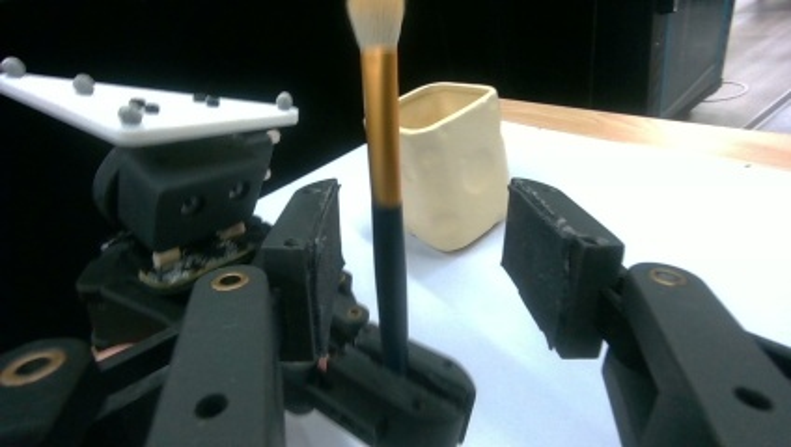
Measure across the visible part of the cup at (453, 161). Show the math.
True size ≈ 13.4 cm
Edge pixels: (451, 82), (457, 247)
Size in the image = √((457 - 451)² + (247 - 82)²) = 165 px
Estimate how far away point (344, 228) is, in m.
0.405
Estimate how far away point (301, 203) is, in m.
0.091
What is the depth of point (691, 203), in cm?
30.1
